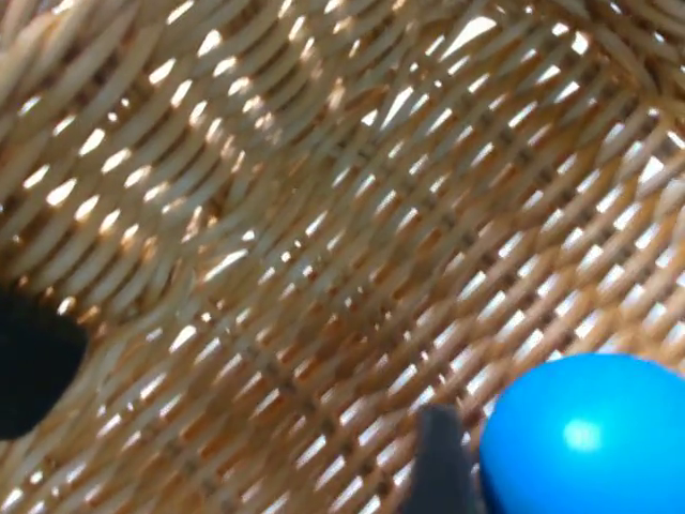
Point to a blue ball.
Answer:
(583, 439)

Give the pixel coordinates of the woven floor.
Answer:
(322, 214)

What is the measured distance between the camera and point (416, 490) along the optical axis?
86 millimetres
